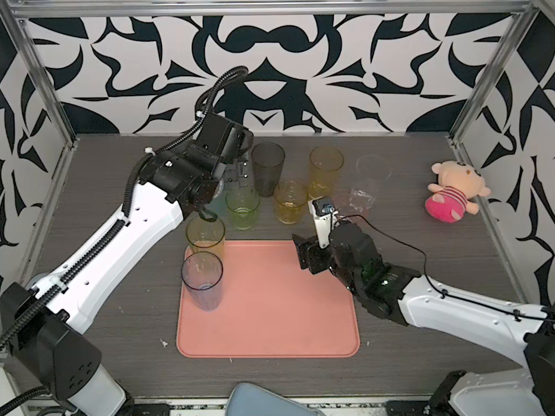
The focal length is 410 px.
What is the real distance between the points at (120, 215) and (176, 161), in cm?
10.9
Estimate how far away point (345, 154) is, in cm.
101.0
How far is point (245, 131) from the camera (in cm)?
59.7
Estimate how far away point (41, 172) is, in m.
1.17
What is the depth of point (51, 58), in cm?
108.3
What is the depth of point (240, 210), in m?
1.06
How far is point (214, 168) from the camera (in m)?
0.59
